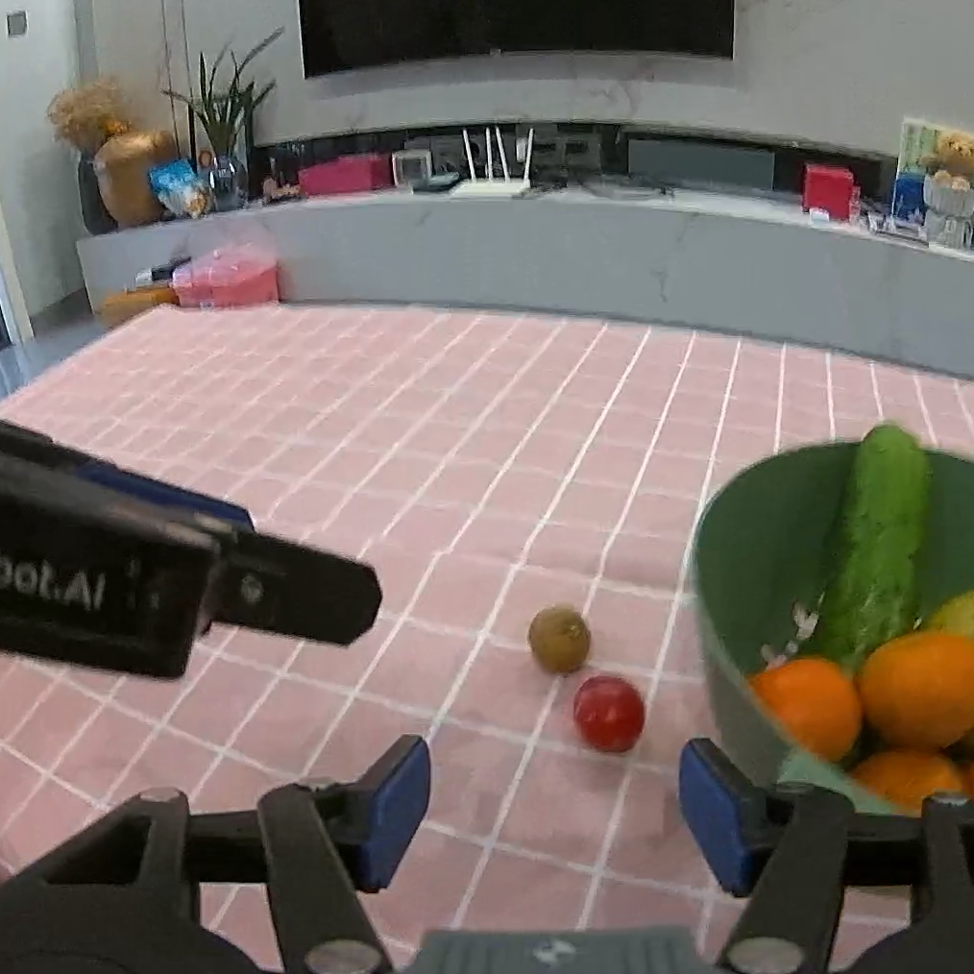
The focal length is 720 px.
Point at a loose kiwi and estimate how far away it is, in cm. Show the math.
Pixel: (560, 640)
Edges: (548, 607), (572, 674)
Span in the image = √((572 - 548)² + (674 - 607)²) = 71 px
Physical span ≈ 2.9 cm
Distance from the camera = focal length · physical span / span in the image = 720 · 2.9 / 71 = 29.4 cm
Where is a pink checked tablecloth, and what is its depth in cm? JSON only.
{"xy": [396, 432], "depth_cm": 45.9}
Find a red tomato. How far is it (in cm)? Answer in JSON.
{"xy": [609, 714], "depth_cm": 25.6}
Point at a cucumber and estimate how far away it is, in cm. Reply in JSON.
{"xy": [874, 547], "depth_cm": 24.7}
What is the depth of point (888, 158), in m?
1.478
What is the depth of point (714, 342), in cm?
57.0
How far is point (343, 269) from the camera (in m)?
1.848
